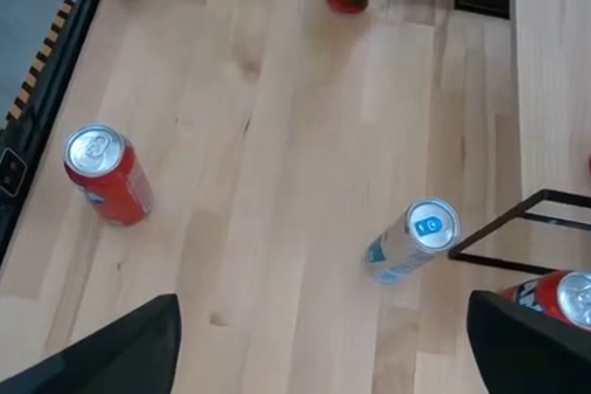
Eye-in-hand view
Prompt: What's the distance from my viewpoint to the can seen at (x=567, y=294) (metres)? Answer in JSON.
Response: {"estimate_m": 0.413}

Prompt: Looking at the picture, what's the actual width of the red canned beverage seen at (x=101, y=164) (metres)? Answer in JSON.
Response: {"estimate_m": 0.060}

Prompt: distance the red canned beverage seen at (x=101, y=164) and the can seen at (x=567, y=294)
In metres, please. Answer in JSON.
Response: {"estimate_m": 0.445}

